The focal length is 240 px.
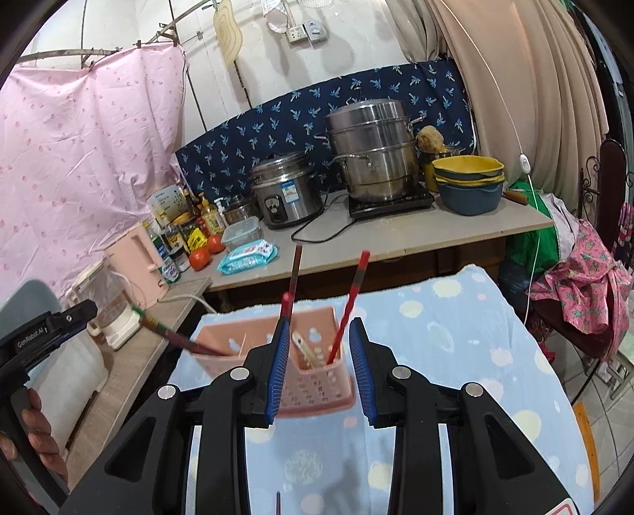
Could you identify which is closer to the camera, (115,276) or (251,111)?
(115,276)

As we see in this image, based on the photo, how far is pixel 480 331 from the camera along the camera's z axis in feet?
1.089

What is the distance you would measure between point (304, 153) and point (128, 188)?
77.6 centimetres

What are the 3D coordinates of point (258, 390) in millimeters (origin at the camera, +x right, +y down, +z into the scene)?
(-20, 41, 72)

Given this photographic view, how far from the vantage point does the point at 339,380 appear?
272 mm

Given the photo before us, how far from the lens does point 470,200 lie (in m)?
0.575

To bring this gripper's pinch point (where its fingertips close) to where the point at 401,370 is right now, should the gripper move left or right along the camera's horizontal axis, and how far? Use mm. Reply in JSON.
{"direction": "right", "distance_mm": 28}

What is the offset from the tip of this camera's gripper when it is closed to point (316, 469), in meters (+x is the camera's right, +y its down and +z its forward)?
(-0.003, 0.215, 0.099)

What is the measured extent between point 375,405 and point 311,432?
0.279 metres

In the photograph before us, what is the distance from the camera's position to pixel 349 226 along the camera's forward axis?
0.768 metres

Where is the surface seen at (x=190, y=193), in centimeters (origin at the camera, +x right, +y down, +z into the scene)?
(-66.9, -38.3, 112.2)

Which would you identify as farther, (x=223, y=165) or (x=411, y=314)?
(x=223, y=165)

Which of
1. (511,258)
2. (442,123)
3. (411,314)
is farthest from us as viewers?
(442,123)

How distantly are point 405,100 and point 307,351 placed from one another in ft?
3.445

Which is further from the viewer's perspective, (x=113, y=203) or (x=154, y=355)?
(x=113, y=203)

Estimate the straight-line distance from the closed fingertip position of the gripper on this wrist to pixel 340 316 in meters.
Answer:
0.342

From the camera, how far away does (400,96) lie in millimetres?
825

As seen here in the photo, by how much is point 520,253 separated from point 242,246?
0.964 meters

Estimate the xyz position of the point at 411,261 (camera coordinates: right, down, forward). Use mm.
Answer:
(279, -14, 707)

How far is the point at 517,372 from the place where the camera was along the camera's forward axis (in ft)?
0.789

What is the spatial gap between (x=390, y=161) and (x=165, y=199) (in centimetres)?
102.0

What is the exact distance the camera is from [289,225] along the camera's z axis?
90.3 cm

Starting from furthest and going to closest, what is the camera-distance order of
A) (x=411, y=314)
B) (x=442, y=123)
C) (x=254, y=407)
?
(x=442, y=123) → (x=411, y=314) → (x=254, y=407)

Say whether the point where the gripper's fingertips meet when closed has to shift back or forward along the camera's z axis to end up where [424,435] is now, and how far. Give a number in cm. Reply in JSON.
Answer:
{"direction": "back", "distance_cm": 8.0}

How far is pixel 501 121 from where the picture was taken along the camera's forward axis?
65.7 centimetres

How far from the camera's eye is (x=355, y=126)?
629 mm

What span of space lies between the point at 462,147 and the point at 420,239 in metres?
0.569
